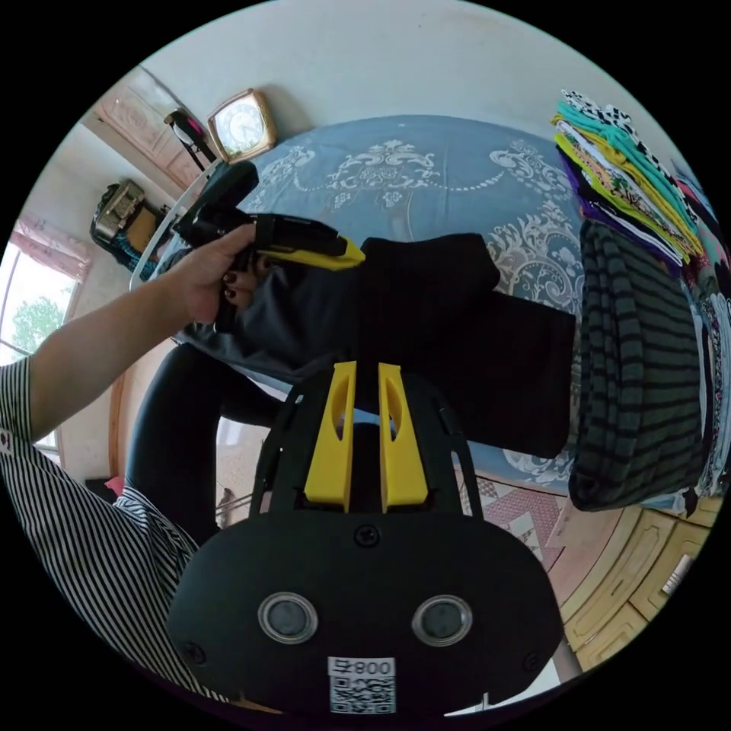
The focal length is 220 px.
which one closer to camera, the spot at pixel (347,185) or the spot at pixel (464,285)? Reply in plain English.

It's the spot at pixel (464,285).

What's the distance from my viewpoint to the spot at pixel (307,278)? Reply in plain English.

It's about 42.5 centimetres away.

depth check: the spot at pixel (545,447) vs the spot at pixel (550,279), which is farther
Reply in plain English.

The spot at pixel (550,279).

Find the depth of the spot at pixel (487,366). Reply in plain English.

Approximately 31.1 centimetres.

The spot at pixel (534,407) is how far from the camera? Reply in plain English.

It's about 27.7 centimetres away.

